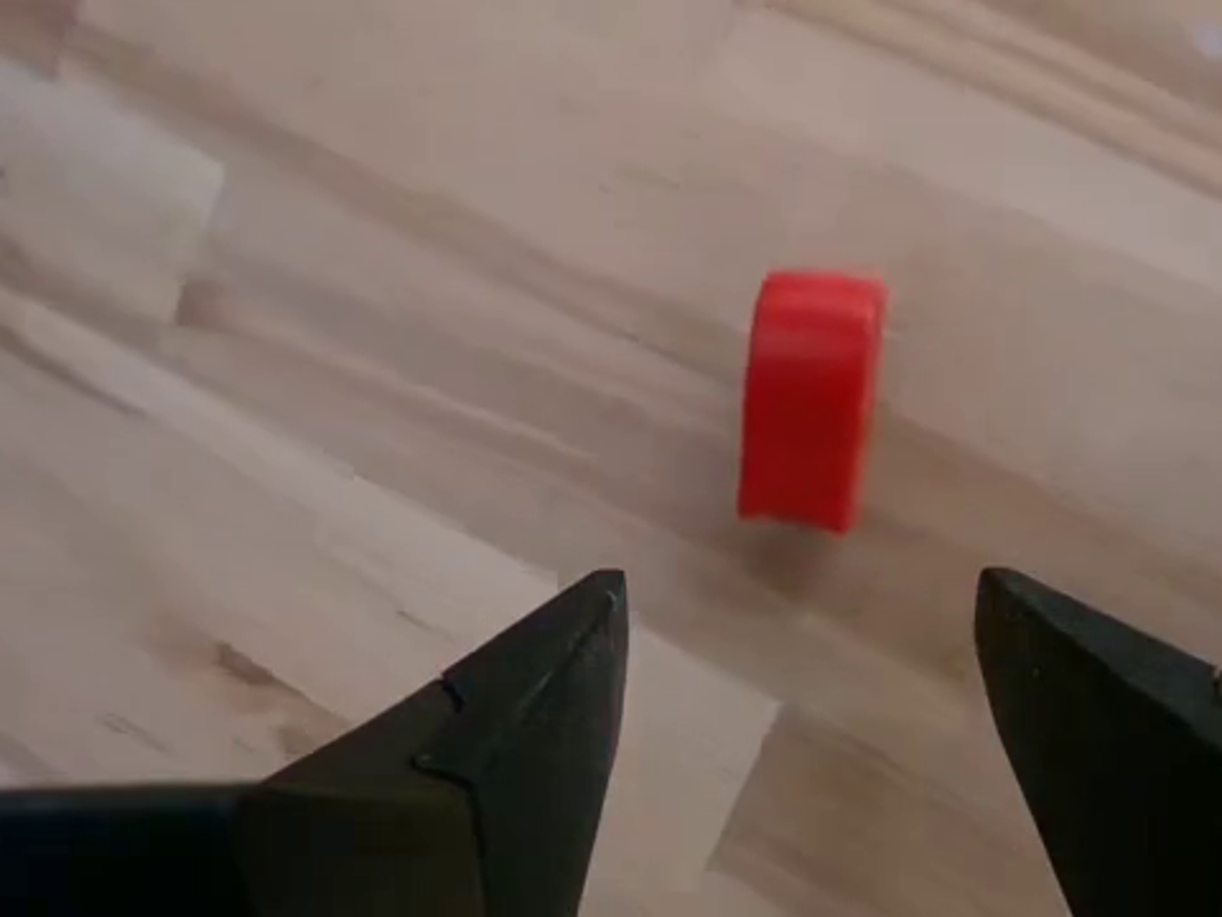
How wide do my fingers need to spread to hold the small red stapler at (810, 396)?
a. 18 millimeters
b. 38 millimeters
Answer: a
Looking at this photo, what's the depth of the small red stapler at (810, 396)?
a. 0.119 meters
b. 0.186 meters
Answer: a
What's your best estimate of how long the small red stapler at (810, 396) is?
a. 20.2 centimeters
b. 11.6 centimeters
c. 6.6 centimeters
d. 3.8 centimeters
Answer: d
